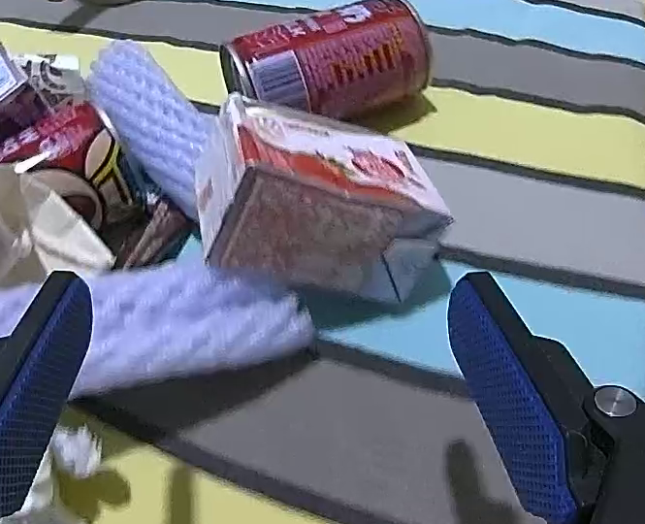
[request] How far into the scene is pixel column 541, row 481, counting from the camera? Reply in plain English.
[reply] Roughly 8.1 centimetres from the viewpoint.
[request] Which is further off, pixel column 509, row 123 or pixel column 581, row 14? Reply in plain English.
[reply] Pixel column 581, row 14, I'd say.
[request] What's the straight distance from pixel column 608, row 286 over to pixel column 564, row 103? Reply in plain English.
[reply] It's about 10.7 centimetres.
